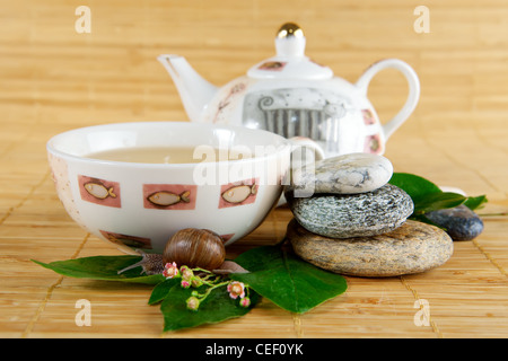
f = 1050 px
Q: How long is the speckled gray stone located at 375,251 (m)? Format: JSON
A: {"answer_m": 0.083}
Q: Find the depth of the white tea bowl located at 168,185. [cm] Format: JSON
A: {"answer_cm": 53.1}
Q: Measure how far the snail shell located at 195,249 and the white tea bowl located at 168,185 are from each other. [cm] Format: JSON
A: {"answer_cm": 3.5}
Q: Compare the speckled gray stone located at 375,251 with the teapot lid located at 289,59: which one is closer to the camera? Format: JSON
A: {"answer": "speckled gray stone"}
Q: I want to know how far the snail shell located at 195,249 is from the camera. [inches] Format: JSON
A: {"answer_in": 20.8}
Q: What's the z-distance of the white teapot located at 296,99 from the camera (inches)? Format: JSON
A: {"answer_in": 26.7}
